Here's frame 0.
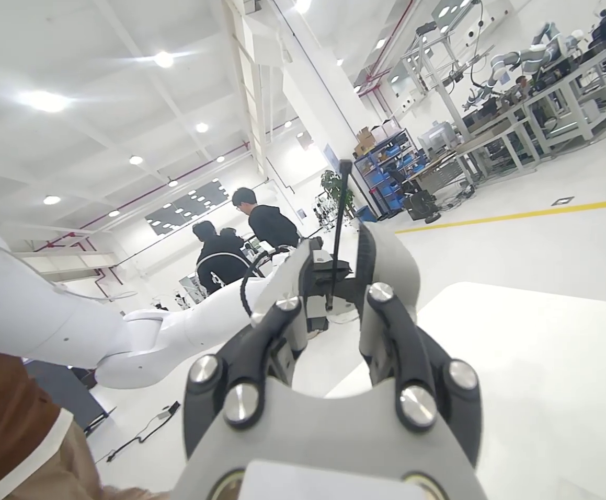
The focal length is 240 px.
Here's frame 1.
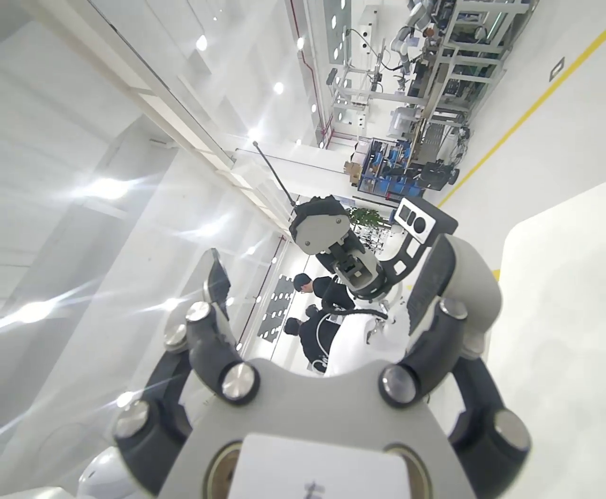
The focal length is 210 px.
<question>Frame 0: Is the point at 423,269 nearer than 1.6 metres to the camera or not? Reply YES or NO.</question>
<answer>NO.</answer>
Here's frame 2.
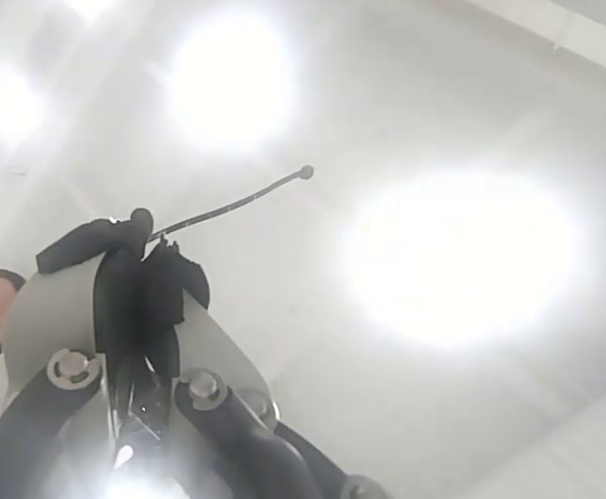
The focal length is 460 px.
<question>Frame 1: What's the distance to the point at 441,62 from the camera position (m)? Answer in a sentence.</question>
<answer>The camera sees the point at 441,62 at a depth of 3.06 metres.</answer>
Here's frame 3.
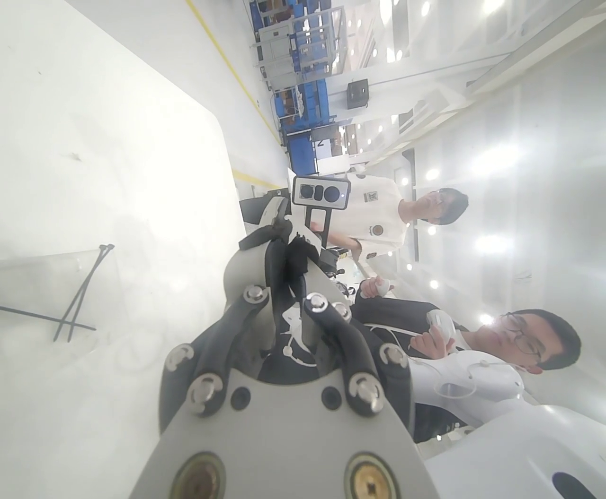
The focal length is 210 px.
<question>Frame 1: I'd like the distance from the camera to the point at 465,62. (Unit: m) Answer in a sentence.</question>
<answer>The camera's distance to the point at 465,62 comes out to 2.92 metres.</answer>
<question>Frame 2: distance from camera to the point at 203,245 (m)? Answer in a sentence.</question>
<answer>The camera's distance to the point at 203,245 comes out to 3.00 metres.</answer>
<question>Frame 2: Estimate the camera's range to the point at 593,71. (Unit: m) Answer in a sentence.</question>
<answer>The picture puts the point at 593,71 at a depth of 2.61 metres.</answer>
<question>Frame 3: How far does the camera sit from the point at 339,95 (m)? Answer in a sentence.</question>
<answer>The picture puts the point at 339,95 at a depth of 4.67 metres.</answer>
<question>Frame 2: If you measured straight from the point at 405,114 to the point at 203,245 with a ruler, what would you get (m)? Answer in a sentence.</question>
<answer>Going straight from the point at 405,114 to the point at 203,245 covers 1.35 metres.</answer>
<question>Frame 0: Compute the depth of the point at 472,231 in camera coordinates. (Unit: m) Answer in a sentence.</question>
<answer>Relative to the camera, the point at 472,231 sits at a depth of 2.26 metres.</answer>
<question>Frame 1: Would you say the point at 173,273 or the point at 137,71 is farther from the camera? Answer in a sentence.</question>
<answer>Of the point at 173,273 and the point at 137,71, the camera is farther from the point at 173,273.</answer>
